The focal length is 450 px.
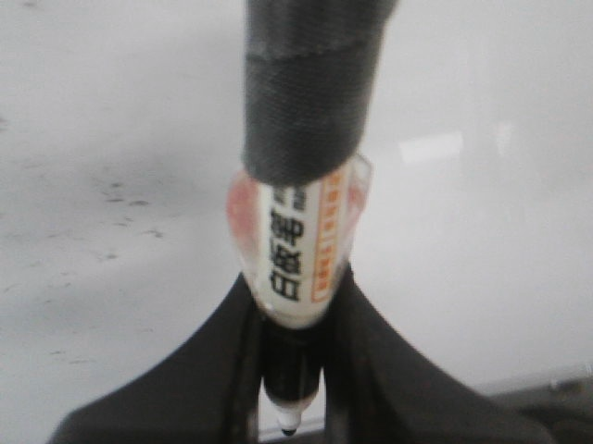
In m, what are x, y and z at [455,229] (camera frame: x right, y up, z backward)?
(0.071, -0.013, -0.204)

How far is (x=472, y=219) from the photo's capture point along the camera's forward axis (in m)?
0.201

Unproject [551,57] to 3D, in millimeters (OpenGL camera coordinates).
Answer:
(83, 47, -150)

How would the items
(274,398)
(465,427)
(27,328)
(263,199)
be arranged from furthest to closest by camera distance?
1. (27,328)
2. (274,398)
3. (263,199)
4. (465,427)

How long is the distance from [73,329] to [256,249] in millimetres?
166

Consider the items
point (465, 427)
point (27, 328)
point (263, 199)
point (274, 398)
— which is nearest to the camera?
point (465, 427)

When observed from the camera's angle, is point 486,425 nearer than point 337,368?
Yes

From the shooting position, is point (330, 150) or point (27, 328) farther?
point (27, 328)

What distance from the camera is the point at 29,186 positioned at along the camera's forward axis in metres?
0.158

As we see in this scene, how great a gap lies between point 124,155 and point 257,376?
0.093 meters

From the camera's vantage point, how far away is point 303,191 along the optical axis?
3.20 inches

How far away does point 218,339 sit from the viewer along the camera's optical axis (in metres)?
0.084

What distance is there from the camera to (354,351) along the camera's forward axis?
0.270 ft

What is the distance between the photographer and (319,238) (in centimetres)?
8.7

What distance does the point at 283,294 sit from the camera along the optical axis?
0.304 feet

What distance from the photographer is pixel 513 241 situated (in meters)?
0.216

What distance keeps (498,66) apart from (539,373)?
0.273 metres

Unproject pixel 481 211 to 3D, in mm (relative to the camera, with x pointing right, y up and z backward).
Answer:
(80, -4, -198)

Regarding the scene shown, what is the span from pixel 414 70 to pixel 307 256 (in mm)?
87

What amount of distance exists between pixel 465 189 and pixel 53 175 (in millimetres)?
156

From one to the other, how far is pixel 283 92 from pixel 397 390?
0.162 feet

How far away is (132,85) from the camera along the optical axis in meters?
0.137

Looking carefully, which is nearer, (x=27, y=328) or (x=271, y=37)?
(x=271, y=37)
